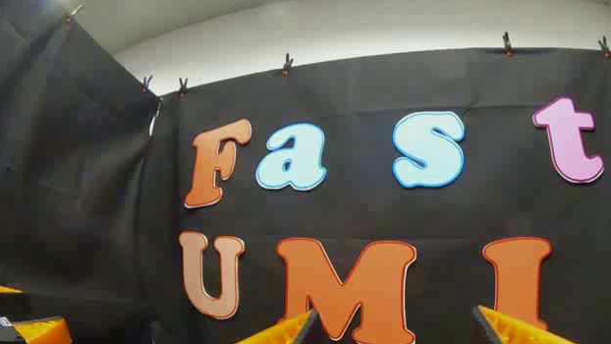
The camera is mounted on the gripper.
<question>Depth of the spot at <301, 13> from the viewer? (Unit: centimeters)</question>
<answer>Approx. 183.3 centimeters.</answer>
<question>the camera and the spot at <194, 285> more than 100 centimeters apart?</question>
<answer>No.</answer>
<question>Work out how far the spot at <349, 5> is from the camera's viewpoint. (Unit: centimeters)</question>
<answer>Approx. 174.0 centimeters.</answer>
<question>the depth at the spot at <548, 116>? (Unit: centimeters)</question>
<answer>Approx. 61.8 centimeters.</answer>
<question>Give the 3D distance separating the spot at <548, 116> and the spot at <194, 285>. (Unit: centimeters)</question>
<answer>Approx. 113.1 centimeters.</answer>
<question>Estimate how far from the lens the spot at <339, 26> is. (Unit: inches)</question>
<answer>Approx. 66.6 inches.</answer>
